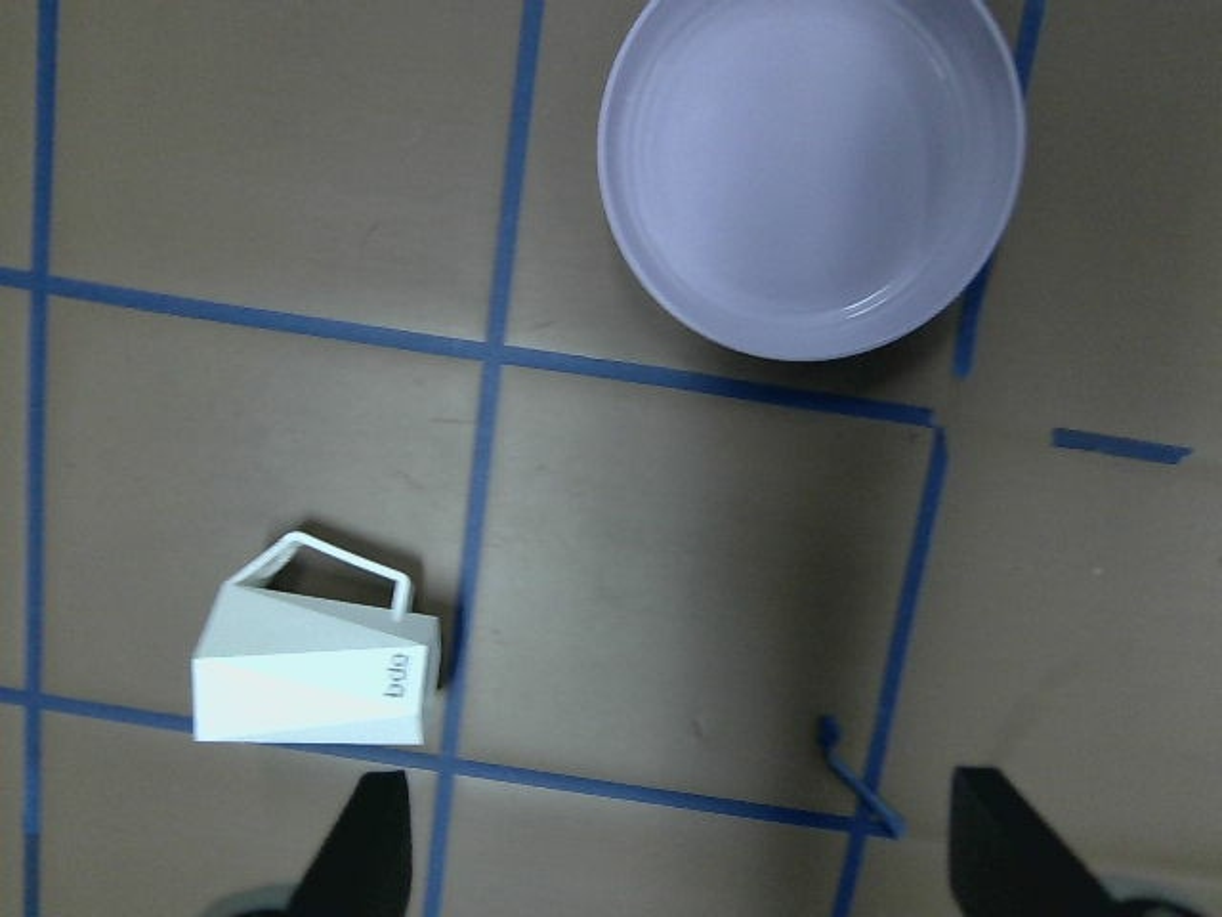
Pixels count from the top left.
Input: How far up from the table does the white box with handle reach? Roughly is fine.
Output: 8 cm
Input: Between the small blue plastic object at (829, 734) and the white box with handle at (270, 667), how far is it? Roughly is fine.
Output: 30 cm
